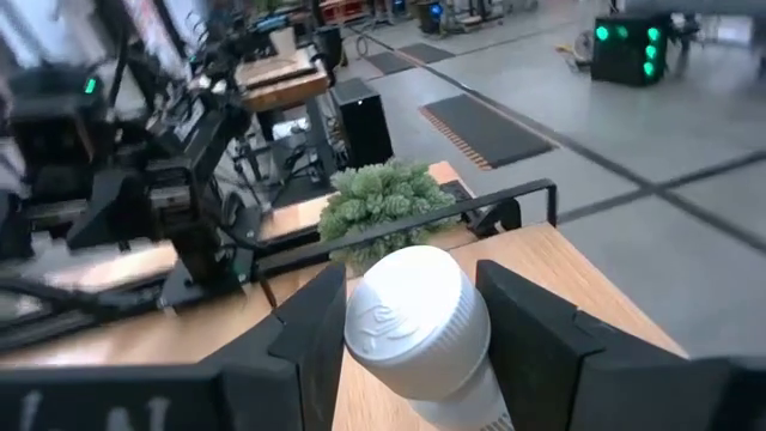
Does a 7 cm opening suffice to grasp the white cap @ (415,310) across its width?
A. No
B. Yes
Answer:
B.
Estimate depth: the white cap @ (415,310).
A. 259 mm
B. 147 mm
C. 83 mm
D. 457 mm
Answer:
C.
